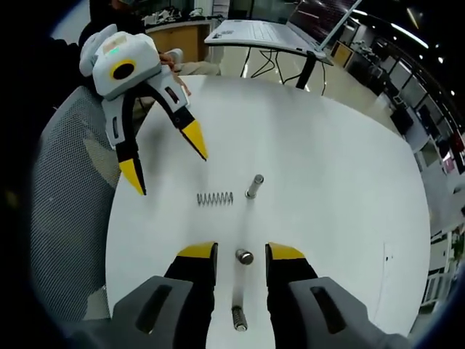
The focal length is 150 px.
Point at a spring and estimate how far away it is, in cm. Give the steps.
Location: (212, 198)
Edges: (197, 199), (232, 197)
Apparent size = sqrt((232 - 197)^2 + (199 - 197)^2) = 35 px
Physical size: about 5.3 cm
Depth = focal length * physical size / apparent size = 150 * 5.3 / 35 = 22.7 cm
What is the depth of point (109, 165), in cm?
21.8
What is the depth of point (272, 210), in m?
0.23
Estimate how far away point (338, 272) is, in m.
0.19
